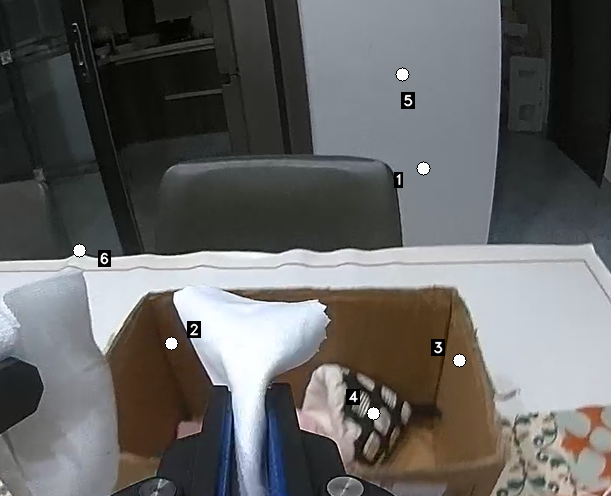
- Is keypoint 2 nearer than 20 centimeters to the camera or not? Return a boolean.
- False
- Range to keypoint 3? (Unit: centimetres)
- ~29.3 centimeters
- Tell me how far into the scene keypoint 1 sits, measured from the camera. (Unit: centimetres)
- ~142.8 centimeters
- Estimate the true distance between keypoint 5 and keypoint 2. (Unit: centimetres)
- ~115.8 centimeters
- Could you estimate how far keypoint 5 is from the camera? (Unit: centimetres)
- ~127.9 centimeters
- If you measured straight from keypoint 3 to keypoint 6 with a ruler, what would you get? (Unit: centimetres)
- ~188.7 centimeters
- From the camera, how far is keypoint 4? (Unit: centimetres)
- ~32.7 centimeters
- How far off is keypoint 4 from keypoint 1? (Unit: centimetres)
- ~120.5 centimeters
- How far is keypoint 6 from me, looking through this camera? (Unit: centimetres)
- ~184.8 centimeters
